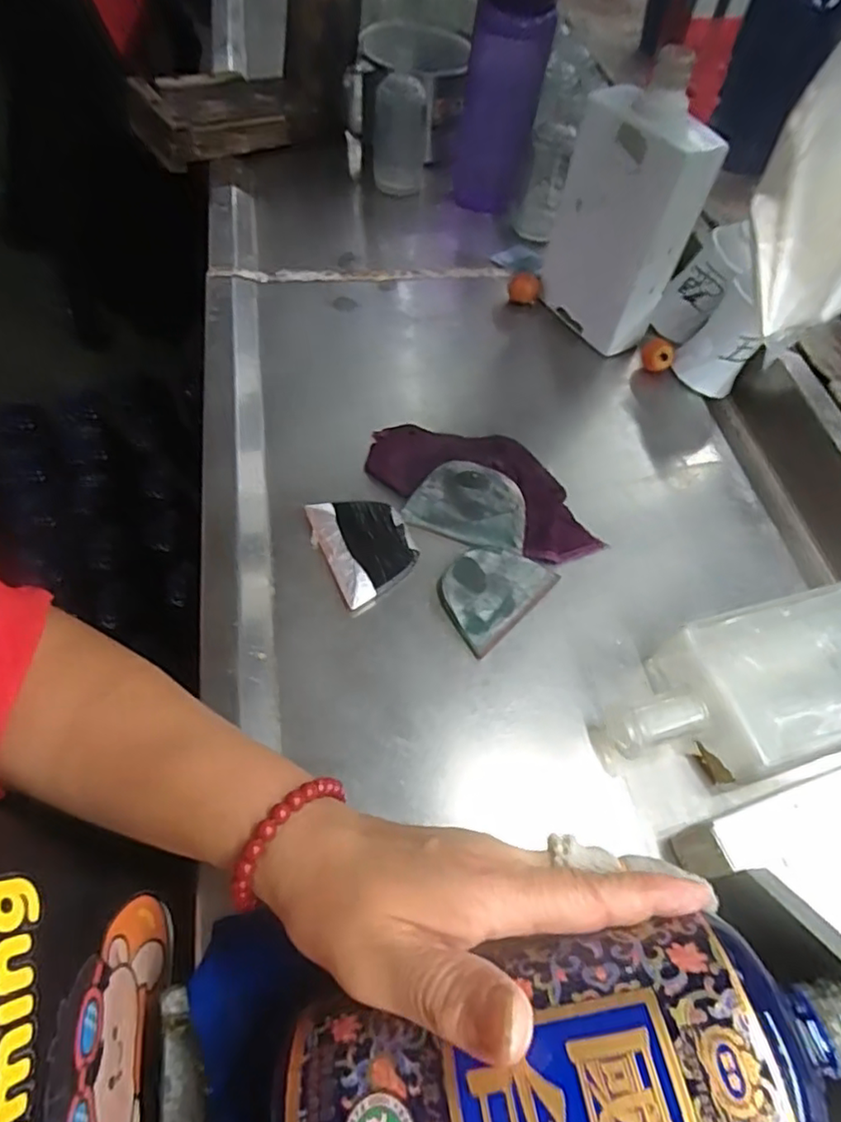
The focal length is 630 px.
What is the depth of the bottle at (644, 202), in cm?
52.6
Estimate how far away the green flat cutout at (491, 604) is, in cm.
42.1
